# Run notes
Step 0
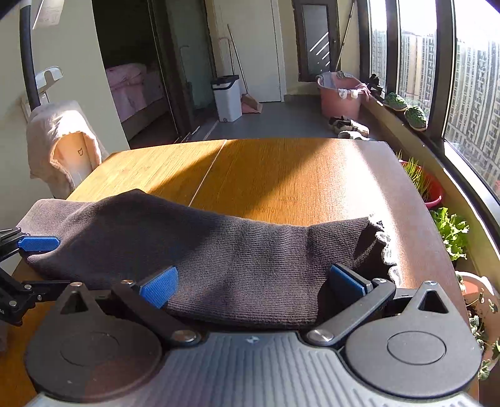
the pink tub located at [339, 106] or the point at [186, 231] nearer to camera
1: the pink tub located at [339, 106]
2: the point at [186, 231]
2
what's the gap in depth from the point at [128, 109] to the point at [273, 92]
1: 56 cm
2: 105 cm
1
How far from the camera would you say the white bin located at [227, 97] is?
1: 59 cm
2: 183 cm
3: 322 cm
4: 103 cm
2
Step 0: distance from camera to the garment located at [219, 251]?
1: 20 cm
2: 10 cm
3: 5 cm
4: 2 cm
1
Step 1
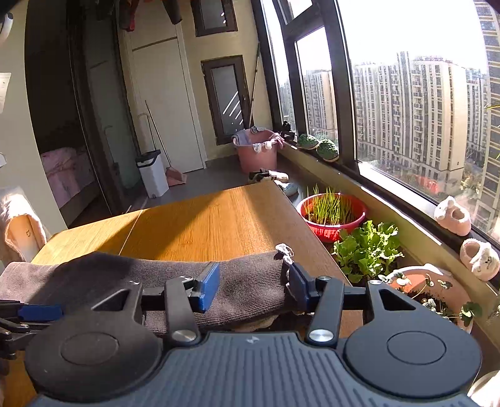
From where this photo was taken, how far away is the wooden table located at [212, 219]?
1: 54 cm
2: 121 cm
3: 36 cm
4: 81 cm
3
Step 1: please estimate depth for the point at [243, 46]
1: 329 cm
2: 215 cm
2
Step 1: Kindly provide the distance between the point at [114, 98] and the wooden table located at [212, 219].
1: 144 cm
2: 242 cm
2
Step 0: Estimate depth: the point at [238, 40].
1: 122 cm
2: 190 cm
2
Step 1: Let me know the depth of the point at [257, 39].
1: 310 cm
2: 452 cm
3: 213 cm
3
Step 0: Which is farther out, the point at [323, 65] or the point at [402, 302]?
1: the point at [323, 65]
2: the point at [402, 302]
1
